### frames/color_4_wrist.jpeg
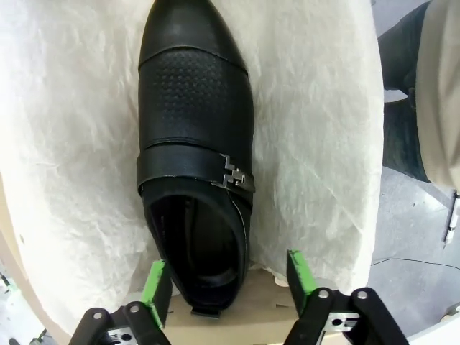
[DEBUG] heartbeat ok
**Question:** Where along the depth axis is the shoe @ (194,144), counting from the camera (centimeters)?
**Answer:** About 17.3 cm.

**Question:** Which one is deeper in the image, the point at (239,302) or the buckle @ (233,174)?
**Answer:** The point at (239,302).

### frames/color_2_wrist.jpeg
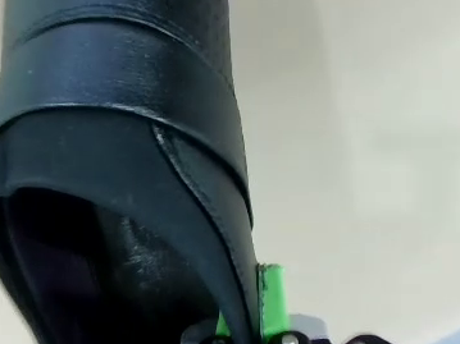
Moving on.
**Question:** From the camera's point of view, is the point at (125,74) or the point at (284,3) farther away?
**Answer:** The point at (284,3).

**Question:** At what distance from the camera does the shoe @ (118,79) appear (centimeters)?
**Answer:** About 8.9 cm.

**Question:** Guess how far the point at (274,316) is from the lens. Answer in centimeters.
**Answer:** About 11.4 cm.

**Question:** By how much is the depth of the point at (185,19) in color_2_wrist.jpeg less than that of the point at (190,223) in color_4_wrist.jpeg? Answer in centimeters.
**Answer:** 9.7 cm.

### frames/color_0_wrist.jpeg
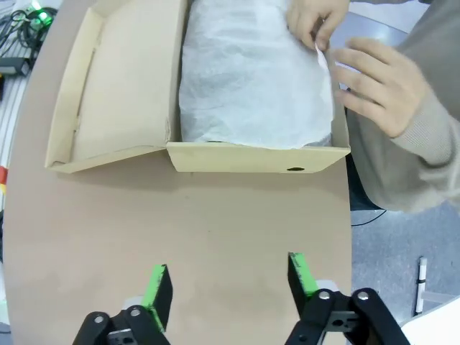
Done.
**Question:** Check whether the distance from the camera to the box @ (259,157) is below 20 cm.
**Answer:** Nope.

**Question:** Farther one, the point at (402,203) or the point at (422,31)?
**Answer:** The point at (402,203).

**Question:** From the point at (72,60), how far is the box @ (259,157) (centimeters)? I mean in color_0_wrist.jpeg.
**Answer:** About 36.4 cm.

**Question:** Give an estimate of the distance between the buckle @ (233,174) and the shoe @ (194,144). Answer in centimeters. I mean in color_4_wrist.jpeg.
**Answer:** About 3.4 cm.

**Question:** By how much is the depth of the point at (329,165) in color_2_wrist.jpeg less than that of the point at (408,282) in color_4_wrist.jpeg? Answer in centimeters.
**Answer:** 104.4 cm.

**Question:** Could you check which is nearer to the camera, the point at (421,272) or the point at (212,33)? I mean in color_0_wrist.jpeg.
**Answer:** The point at (212,33).

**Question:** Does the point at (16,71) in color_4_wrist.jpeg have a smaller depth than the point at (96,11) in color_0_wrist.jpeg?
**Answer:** Yep.

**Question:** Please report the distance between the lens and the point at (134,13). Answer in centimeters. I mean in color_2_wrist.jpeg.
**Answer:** About 9.6 cm.

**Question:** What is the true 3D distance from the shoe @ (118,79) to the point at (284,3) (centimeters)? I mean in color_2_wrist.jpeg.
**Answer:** About 21.0 cm.

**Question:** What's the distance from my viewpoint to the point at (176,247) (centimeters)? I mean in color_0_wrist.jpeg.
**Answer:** About 35.8 cm.

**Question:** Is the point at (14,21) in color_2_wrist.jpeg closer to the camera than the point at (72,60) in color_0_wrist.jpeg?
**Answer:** Yep.

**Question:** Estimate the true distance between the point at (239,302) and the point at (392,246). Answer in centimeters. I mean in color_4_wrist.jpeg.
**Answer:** About 142.2 cm.

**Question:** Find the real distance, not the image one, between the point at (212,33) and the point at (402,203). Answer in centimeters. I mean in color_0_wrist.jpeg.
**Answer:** About 46.2 cm.

